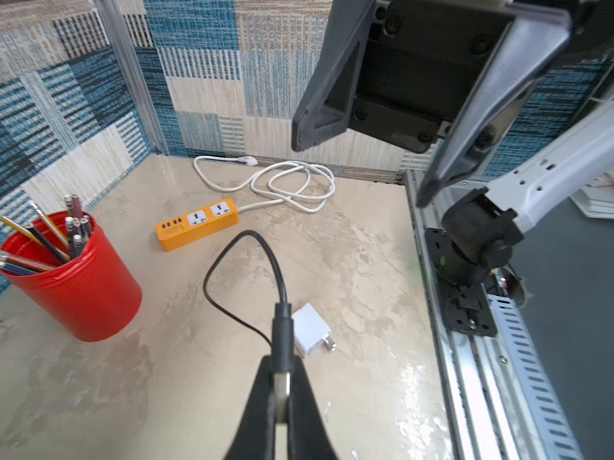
Is the spot at x=243, y=148 more remote from the camera than the spot at x=32, y=424? Return a boolean.
Answer: True
Looking at this photo, what's the depth of the spot at x=326, y=372 in cm? Number only.
Answer: 35.9
Compared with the spot at x=486, y=429, is the spot at x=323, y=242 farther from the camera? Return a boolean.
Answer: True
What's the length of the vector from the spot at x=502, y=14 to the spot at x=323, y=242 in cm? Number only.
Answer: 42.2
